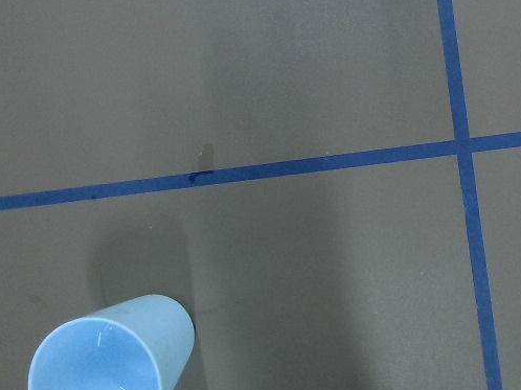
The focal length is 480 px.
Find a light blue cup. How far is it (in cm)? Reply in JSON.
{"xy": [129, 349], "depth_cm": 33.3}
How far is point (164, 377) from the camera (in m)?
0.26
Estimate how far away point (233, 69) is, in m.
0.34
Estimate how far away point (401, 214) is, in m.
0.33
